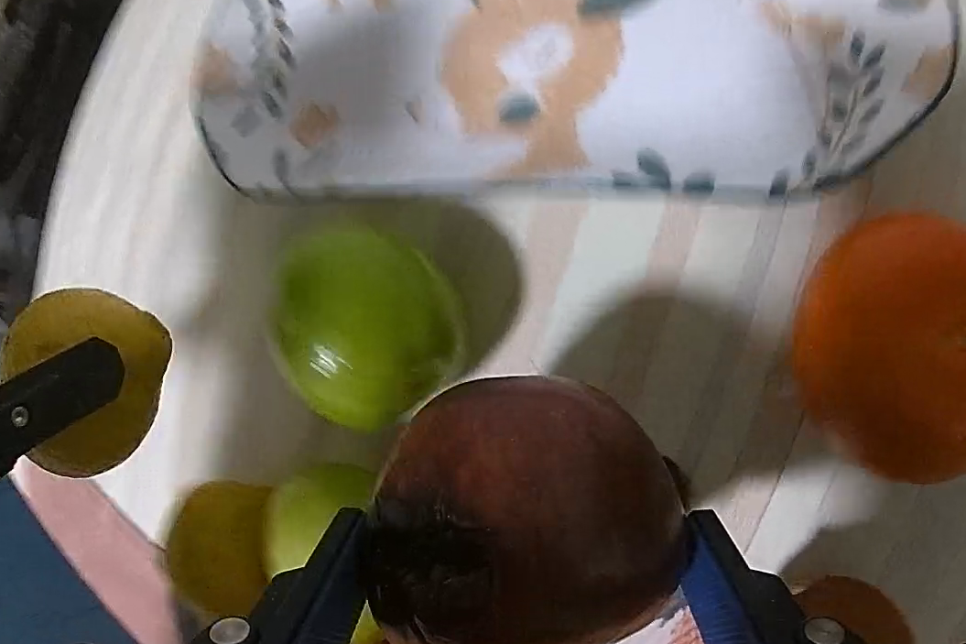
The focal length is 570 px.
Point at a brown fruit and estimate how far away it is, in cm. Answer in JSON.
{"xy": [526, 512], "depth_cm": 8.6}
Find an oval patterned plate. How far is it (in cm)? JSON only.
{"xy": [699, 0], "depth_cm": 14.3}
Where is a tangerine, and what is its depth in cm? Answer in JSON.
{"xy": [912, 326], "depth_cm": 9.6}
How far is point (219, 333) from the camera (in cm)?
22.0
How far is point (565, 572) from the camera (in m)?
0.09
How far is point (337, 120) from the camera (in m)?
0.19
